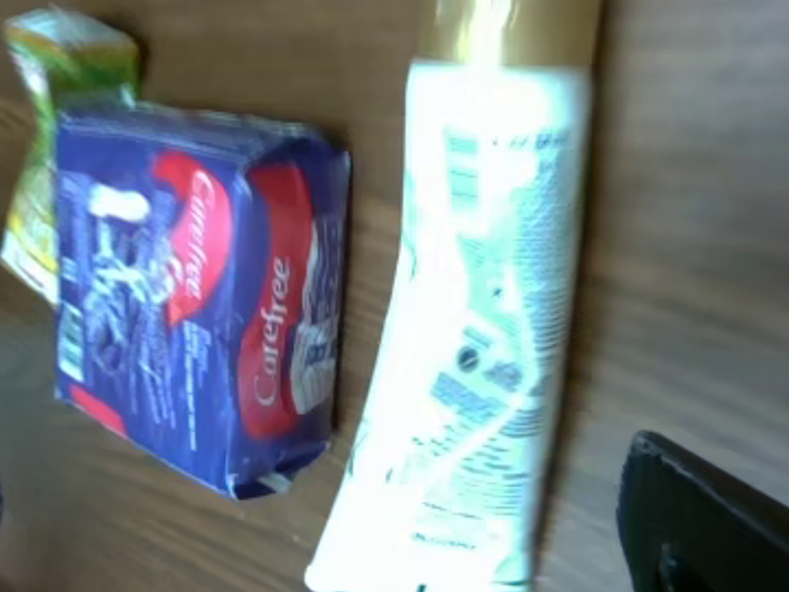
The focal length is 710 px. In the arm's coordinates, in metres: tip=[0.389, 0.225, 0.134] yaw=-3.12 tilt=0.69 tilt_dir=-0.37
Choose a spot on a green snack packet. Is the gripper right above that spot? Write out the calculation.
Green snack packet: at (75, 58)
Spot straight below the gripper: (583, 277)
Offset right in the image ≈ -0.210 m
Offset up in the image ≈ 0.061 m
Image right, in the arm's axes = (cos(yaw), sin(yaw)) = (cos(-3.12), sin(-3.12)) = (-1.000, -0.022)
Image up, in the arm's axes = (-sin(yaw), cos(yaw)) = (0.022, -1.000)
Move = offset right * image right + offset up * image up = -0.210 * (-1.000, -0.022) + 0.061 * (0.022, -1.000) = (0.211, -0.056) m
Goal = tip + move = (0.389, 0.225) + (0.211, -0.056) = (0.600, 0.169) m
Distance to move = sqrt(0.211^2 + (-0.056)^2) = 0.218 m
Lined up (within 0.02 m)? 0.218 >= 0.02, so no
